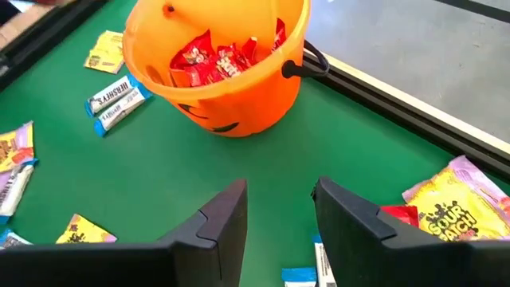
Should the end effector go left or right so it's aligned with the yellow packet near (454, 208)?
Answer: The yellow packet near (454, 208) is positioned to the gripper's right.
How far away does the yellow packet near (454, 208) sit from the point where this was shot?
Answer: The yellow packet near (454, 208) appears at a camera distance of 23.7cm.
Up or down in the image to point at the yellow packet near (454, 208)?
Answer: To line up on the yellow packet near (454, 208), the camera view shows the gripper should go down.
